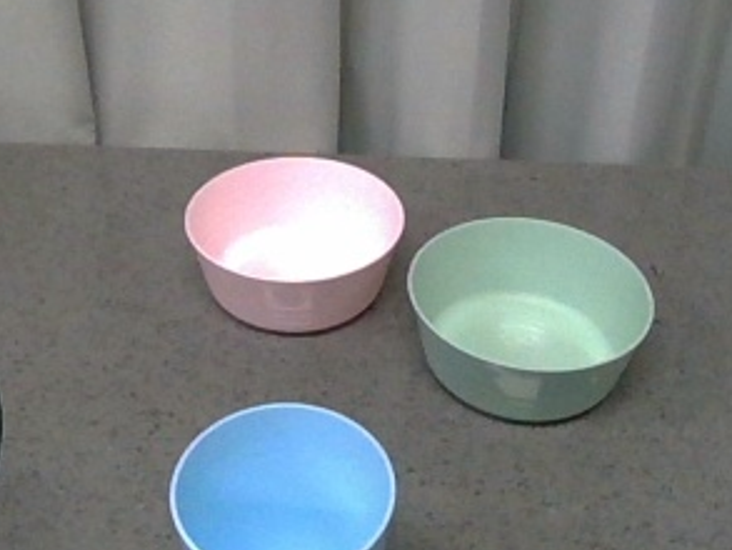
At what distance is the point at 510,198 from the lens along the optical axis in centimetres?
65.6

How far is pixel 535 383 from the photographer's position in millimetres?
461

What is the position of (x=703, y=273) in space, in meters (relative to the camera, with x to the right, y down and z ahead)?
(0.196, -0.002, 0.596)

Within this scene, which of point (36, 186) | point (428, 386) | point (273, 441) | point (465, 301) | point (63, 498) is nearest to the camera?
point (273, 441)

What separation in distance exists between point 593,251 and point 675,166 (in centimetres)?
19.6

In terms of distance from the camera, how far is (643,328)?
48.3 centimetres

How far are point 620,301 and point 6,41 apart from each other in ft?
1.39

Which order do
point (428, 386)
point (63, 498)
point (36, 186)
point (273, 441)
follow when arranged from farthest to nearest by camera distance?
point (36, 186) → point (428, 386) → point (63, 498) → point (273, 441)

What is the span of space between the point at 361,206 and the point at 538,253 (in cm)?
10.8

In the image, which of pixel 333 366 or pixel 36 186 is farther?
pixel 36 186

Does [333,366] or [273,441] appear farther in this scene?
[333,366]

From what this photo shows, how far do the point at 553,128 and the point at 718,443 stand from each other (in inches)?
11.64

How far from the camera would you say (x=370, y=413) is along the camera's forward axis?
0.49 meters

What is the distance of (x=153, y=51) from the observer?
0.66 metres

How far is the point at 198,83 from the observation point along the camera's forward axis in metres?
0.67

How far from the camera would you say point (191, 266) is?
1.906ft

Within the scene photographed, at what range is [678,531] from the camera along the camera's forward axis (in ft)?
1.46

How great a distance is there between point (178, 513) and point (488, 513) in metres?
0.16

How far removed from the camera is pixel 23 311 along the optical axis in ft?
1.79

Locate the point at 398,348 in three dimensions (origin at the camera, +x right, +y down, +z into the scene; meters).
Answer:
(0.016, 0.037, 0.532)

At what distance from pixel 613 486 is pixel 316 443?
153 mm

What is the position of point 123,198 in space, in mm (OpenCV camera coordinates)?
(-157, -50, 637)
